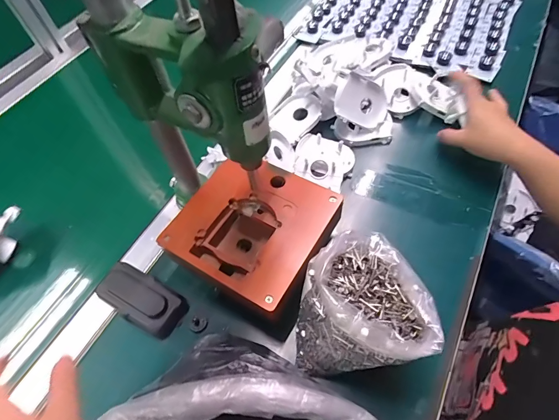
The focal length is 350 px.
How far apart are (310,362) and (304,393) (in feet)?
0.142

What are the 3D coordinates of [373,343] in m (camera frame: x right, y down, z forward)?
(0.077, 0.109, 0.285)

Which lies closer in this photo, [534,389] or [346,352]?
[534,389]

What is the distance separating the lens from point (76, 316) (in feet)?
1.362

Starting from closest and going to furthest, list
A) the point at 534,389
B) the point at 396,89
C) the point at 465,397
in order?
the point at 534,389
the point at 465,397
the point at 396,89

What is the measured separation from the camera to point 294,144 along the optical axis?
1.639 feet

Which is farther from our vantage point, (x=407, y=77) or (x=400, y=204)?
(x=407, y=77)

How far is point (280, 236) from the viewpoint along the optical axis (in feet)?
1.216

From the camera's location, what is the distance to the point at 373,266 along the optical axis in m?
0.328

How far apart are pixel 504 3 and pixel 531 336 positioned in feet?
2.053

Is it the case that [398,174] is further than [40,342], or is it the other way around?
[398,174]

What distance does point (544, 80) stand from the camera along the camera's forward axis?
2.844ft

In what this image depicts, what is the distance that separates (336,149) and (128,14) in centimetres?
30.8

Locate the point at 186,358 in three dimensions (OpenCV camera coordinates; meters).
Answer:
(-0.092, 0.148, 0.347)

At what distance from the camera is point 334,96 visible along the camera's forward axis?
0.508 metres

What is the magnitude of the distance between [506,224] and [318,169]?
58.8 centimetres

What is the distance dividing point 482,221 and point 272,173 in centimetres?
26.4

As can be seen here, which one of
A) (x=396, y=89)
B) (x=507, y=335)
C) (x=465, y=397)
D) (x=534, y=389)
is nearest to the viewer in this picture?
(x=534, y=389)

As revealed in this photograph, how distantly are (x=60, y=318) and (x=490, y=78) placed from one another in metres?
0.701

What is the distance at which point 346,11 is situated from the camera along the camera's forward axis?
25.68 inches

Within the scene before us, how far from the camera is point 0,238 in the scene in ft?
1.417

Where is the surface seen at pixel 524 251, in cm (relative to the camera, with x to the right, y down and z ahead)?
(38.6, 6.5, 54.9)

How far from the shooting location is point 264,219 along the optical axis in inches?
15.33
